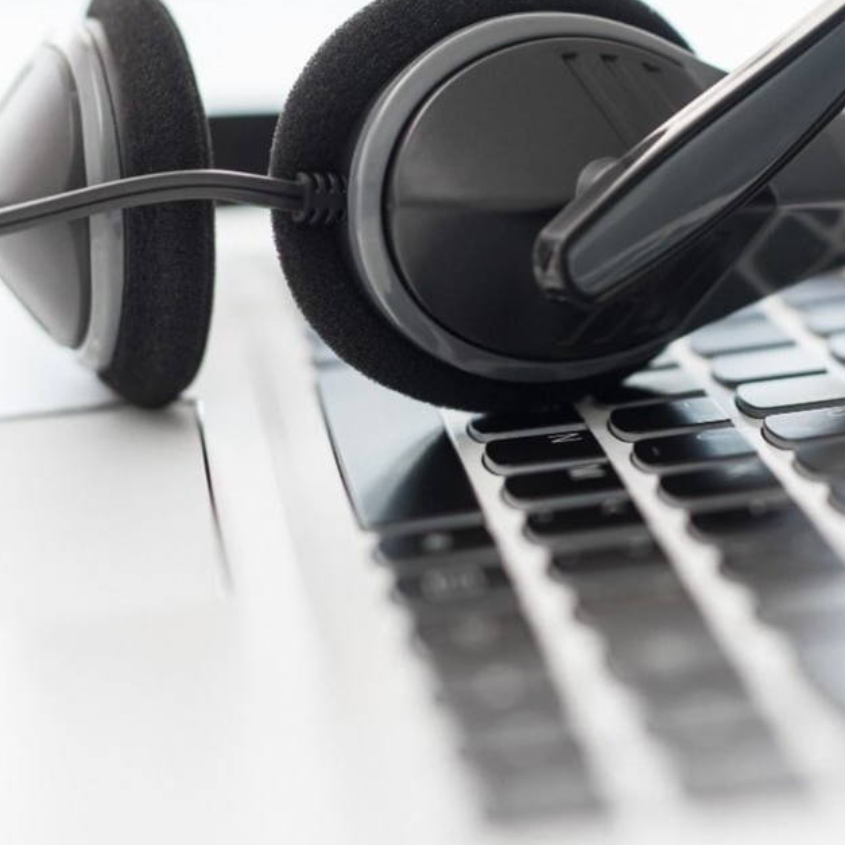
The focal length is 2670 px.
The camera is separated from the silver ear cup housing at <42, 166> by 420mm.
From the black cord at <105, 198> to the headset at <487, 163> it is 57mm.
Measured in 3D, the distance from the black foam ear cushion at <337, 132> to the silver ear cup housing at <42, 166> is 51mm.
Looking through the camera, the black cord is about 394mm away.
The distance from the camera to the headset at <487, 163> is 396mm.
The vector from the keyboard key at <394, 457> to the spot at pixel <198, 580> has a length of 41mm.
